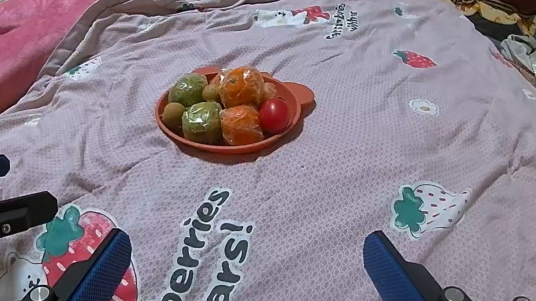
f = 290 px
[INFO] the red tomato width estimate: 1.1 in.
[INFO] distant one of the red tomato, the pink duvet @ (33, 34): The pink duvet.
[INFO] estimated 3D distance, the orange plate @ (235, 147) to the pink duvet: 18.3 in.
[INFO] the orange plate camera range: 9.8 in.
